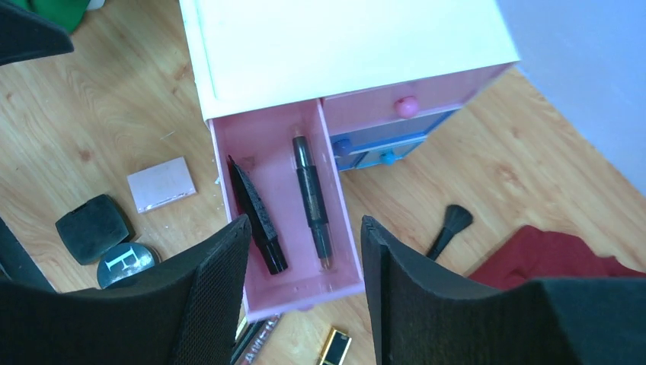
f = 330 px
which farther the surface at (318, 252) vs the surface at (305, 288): The surface at (318, 252)
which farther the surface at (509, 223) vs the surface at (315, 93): The surface at (509, 223)
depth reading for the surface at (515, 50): 9.4 inches
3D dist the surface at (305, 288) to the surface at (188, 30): 7.4 inches
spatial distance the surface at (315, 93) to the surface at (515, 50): 6.1 inches
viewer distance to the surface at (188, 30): 8.4 inches
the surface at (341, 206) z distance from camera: 8.5 inches
